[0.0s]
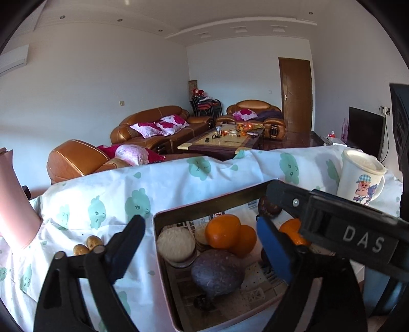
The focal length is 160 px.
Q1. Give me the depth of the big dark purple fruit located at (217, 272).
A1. 11 cm.

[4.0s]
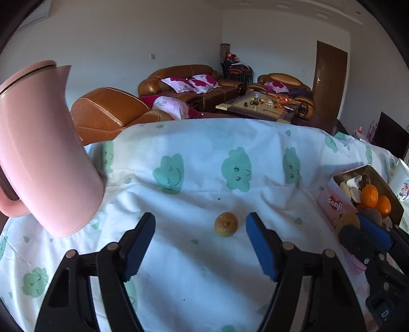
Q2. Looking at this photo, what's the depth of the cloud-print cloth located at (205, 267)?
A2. 13 cm.

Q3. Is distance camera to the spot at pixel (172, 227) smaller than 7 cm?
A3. No.

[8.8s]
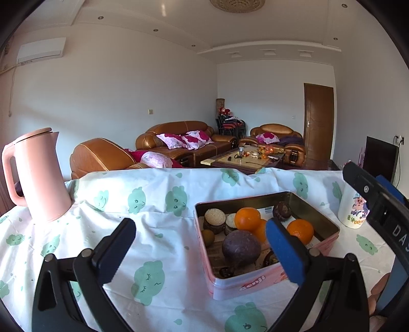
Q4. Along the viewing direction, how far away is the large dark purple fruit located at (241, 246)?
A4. 16 cm.

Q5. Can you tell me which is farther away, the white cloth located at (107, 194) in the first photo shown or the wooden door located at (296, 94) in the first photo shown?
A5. The wooden door.

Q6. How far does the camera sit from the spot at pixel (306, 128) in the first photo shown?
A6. 344 cm.

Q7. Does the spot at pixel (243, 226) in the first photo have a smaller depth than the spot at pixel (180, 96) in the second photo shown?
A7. Yes.

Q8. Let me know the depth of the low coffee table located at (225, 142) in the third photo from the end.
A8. 166 cm.

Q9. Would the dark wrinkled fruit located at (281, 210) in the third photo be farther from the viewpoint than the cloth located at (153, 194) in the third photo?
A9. No.

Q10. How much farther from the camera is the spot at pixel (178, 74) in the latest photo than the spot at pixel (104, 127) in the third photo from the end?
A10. 87 cm.

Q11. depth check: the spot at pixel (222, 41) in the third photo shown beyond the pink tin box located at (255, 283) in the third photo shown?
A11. Yes.

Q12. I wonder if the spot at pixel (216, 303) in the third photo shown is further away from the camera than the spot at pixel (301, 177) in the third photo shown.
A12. No.

